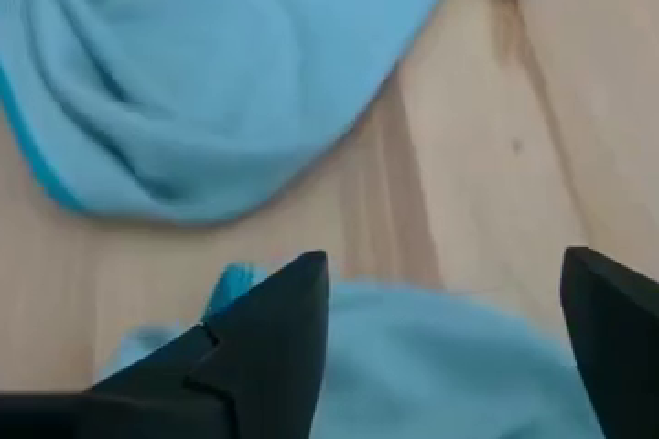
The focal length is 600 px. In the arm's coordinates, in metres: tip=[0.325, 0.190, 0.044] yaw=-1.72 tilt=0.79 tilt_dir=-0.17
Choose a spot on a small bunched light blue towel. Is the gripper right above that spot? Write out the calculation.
Small bunched light blue towel: at (403, 388)
Where the gripper would land: (427, 314)
Gap right in the image: about -0.005 m
Gap up in the image: about -0.018 m
Image right, in the arm's axes = (cos(yaw), sin(yaw)) = (cos(-1.72), sin(-1.72)) = (-0.149, -0.989)
Image up, in the arm's axes = (-sin(yaw), cos(yaw)) = (0.989, -0.149)
Move = gap right * image right + gap up * image up = -0.005 * (-0.149, -0.989) + (-0.018) * (0.989, -0.149) = (-0.017, 0.008) m
Target = tip + move = (0.325, 0.190) + (-0.017, 0.008) = (0.308, 0.198) m
Distance to move = sqrt((-0.017)^2 + 0.008^2) = 0.019 m
Lined up (within 0.02 m)? 0.019 < 0.02, so yes
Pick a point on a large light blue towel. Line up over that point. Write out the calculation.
Large light blue towel: at (202, 4)
Where the gripper would land: (427, 314)
Gap right in the image: about -0.066 m
Gap up in the image: about 0.093 m
Image right, in the arm's axes = (cos(yaw), sin(yaw)) = (cos(-1.72), sin(-1.72)) = (-0.149, -0.989)
Image up, in the arm's axes = (-sin(yaw), cos(yaw)) = (0.989, -0.149)
Move = gap right * image right + gap up * image up = -0.066 * (-0.149, -0.989) + 0.093 * (0.989, -0.149) = (0.102, 0.051) m
Target = tip + move = (0.325, 0.190) + (0.102, 0.051) = (0.427, 0.241) m
Distance to move = sqrt(0.102^2 + 0.051^2) = 0.114 m
Lined up already (within 0.02 m)? 0.114 >= 0.02, so no
